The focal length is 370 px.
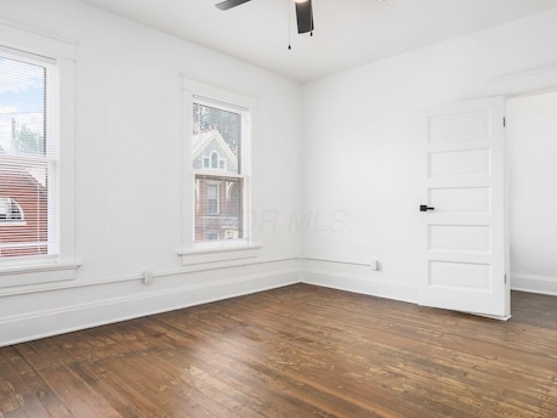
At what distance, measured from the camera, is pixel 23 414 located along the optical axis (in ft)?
6.19

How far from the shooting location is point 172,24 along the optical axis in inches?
150

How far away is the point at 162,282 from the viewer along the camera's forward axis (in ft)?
12.7

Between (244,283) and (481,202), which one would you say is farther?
(244,283)

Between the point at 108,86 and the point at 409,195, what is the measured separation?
138 inches

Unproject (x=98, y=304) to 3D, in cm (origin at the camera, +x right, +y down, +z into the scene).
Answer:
(-170, 90, 340)

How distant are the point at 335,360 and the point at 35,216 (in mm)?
2743

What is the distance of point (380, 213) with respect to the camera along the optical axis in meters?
4.75

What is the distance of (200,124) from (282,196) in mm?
1582

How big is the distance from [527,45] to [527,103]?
1.68 metres

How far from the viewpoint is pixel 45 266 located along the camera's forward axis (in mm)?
3055

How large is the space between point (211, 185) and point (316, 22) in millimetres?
2109

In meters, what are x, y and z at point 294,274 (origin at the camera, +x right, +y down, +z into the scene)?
(0.23, 0.98, 5.46)

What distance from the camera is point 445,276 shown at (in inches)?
158

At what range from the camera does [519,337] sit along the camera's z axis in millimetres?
3193

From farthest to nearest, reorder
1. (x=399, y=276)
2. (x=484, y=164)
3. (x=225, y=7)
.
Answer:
(x=399, y=276), (x=484, y=164), (x=225, y=7)

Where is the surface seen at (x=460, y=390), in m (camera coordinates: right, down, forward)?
(1.10, 1.10, 2.22)

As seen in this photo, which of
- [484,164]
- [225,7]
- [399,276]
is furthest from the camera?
[399,276]

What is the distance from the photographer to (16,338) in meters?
2.90

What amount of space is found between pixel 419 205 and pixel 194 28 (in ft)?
10.2

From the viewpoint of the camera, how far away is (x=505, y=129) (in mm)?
3774

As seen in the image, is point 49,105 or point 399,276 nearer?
point 49,105

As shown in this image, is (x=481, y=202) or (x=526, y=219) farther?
(x=526, y=219)
